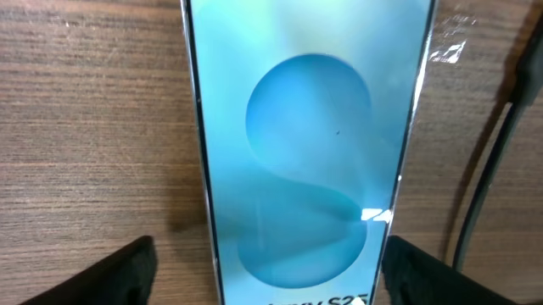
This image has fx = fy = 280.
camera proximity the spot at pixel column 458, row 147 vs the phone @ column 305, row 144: The phone @ column 305, row 144
